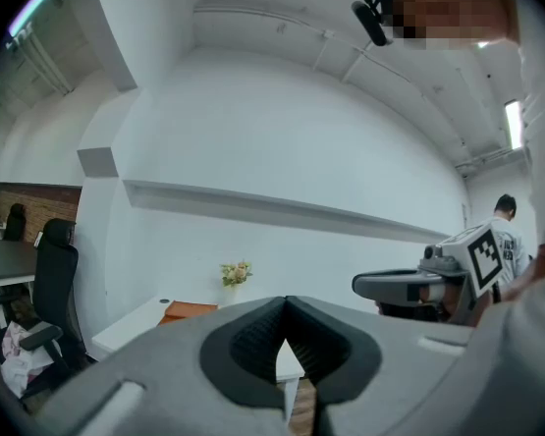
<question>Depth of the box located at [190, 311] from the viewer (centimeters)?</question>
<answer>About 60.8 cm.</answer>
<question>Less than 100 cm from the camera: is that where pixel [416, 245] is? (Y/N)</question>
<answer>N</answer>
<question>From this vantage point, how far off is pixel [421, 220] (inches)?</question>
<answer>Estimated at 48.0 in.</answer>
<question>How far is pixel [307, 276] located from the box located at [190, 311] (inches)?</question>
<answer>~31.6 in</answer>
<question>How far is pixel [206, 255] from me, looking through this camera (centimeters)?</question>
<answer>94.0 cm, roughly.</answer>
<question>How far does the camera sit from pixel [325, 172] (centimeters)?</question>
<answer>The depth is 102.4 cm.</answer>
